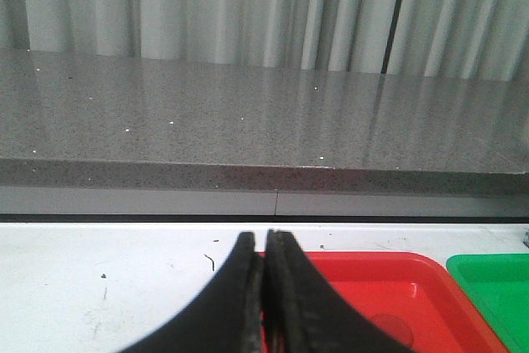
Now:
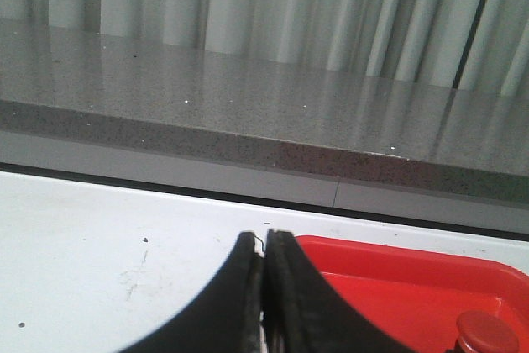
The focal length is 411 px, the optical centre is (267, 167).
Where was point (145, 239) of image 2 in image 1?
[103, 276]
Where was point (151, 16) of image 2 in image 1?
[82, 28]
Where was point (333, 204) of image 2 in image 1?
[275, 212]
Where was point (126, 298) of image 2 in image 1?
[92, 338]
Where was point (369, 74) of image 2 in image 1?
[304, 67]
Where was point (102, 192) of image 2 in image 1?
[56, 232]
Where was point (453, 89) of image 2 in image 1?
[382, 75]
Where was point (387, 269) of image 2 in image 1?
[321, 272]
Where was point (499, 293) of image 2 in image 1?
[415, 280]
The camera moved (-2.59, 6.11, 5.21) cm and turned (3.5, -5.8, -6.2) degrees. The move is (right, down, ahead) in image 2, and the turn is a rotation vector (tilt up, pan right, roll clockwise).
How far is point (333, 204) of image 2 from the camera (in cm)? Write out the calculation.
In image 1: (275, 212)
Lens distortion: small
Without the rotation = (275, 212) rotated by (-3.5, 5.8, 6.2) degrees = (311, 241)
Shift in y = 241 - 204 = 37 px
Pixels from centre = 241 - 167 = 74 px
Depth = (focal length × move down - pixels from centre × move ahead) / shift = (411 × 6.11 - 74 × 5.21) / 37 = (2511.21 - 385.54) / 37 = 2125.67 / 37 = 57.5 cm
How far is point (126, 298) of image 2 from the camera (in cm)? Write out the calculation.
In image 1: (92, 338)
Lens distortion: small
Without the rotation = (92, 338) rotated by (-3.5, 5.8, 6.2) degrees = (117, 343)
Shift in y = 343 - 298 = 45 px
Pixels from centre = 343 - 167 = 176 px
Depth = (focal length × move down - pixels from centre × move ahead) / shift = (411 × 6.11 - 176 × 5.21) / 45 = (2511.21 - 916.96) / 45 = 1594.25 / 45 = 35.4 cm
